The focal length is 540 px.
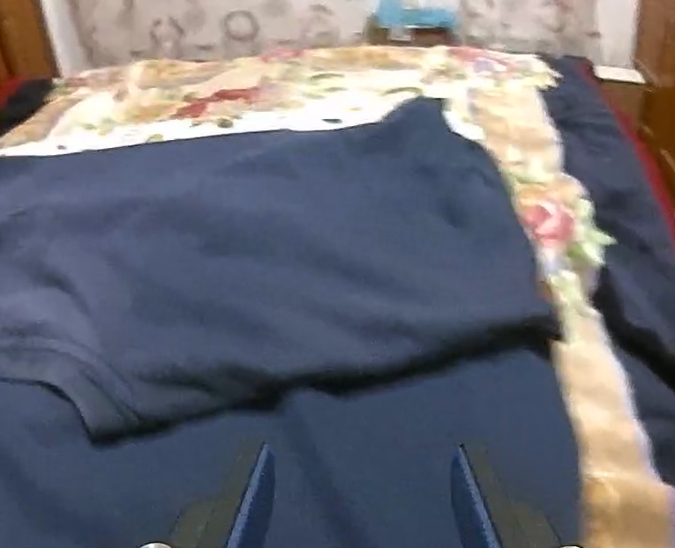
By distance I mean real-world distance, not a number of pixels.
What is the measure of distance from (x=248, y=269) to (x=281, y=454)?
0.302 ft

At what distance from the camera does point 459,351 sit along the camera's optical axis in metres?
0.217

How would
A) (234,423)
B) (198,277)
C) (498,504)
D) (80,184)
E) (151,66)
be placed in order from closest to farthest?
(498,504) → (234,423) → (198,277) → (80,184) → (151,66)

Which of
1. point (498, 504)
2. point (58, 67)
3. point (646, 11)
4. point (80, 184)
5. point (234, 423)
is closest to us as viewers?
point (498, 504)

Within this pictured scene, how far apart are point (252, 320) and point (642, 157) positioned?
0.928 meters

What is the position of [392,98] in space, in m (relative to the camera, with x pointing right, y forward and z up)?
(0.118, 1.162, 0.392)

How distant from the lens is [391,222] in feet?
0.872

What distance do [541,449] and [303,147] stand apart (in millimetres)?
222

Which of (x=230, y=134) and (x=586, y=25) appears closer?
(x=230, y=134)

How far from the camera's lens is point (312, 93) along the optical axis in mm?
1225

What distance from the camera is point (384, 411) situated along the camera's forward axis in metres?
0.203

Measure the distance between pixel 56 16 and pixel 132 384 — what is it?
2.516 meters

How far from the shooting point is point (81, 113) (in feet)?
4.047

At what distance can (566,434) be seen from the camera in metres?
0.187

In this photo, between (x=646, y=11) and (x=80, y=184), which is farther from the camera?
(x=646, y=11)

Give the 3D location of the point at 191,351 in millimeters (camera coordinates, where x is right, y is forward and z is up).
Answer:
(-62, 223, -32)

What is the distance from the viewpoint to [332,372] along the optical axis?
20.9 cm

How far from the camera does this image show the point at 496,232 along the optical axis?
260mm

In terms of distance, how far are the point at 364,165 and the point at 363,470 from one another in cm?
18.0

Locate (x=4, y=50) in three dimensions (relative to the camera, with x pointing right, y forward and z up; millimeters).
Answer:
(-942, 1239, 650)

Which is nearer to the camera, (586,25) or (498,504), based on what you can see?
(498,504)

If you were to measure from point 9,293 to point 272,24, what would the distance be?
2048 mm

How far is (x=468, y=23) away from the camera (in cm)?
192.3
